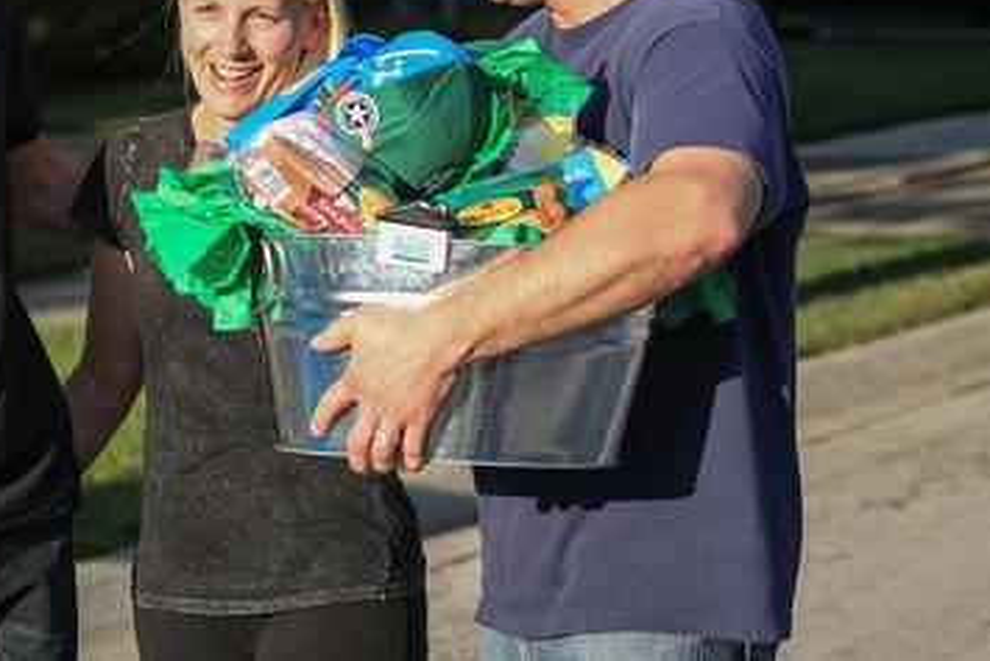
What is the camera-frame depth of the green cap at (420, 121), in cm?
335.5
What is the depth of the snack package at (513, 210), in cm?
333.4
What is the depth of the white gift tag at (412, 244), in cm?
327.0
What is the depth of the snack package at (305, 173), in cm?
337.9
